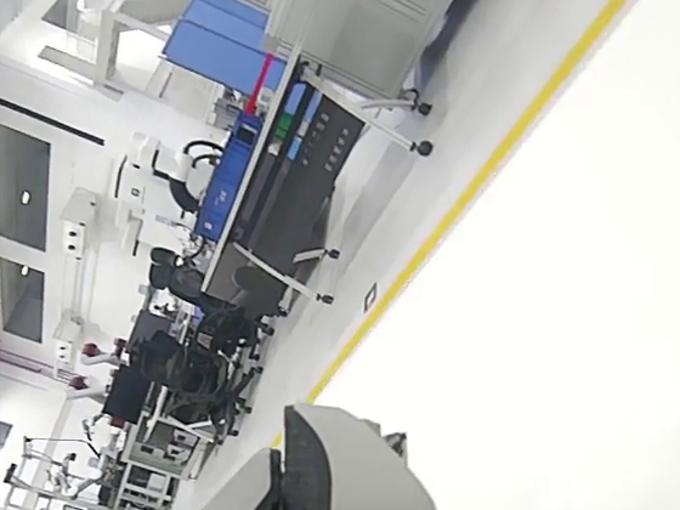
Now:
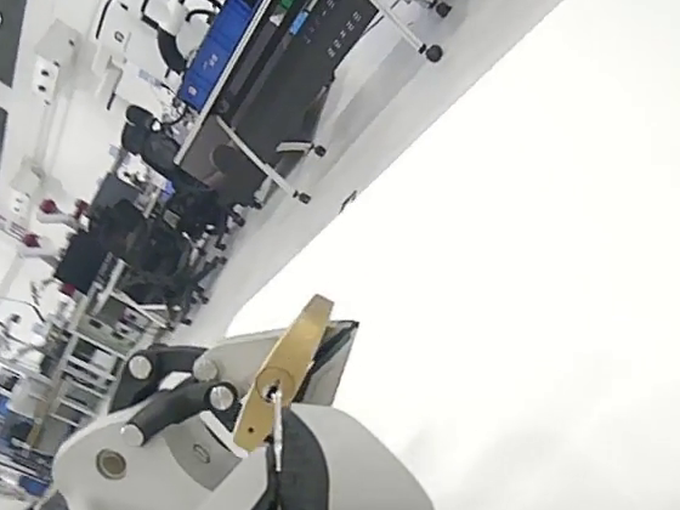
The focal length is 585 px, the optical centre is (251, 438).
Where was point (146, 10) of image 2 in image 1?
[156, 165]
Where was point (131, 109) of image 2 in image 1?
[155, 251]
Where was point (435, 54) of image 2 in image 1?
[425, 148]
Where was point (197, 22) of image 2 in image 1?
[202, 166]
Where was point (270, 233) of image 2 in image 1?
[300, 337]
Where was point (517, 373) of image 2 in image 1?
[618, 460]
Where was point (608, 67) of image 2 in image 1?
[629, 147]
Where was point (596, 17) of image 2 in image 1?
[602, 103]
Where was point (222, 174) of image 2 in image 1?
[246, 291]
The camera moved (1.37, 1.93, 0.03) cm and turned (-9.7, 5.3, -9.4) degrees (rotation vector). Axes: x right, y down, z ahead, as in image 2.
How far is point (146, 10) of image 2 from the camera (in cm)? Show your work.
Match in image 1: (156, 165)
Lens distortion: too large to triangulate
Depth by eye: about 347.5 cm
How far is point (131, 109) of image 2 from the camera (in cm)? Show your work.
Match in image 1: (155, 251)
Lens distortion: small
Corrected for the turn = (155, 251) rotated by (9.7, -5.3, 9.4) degrees = (133, 110)
Disparity in x = 133 - 131 = 2 px, too small to triangulate
Depth by eye: about 404.0 cm
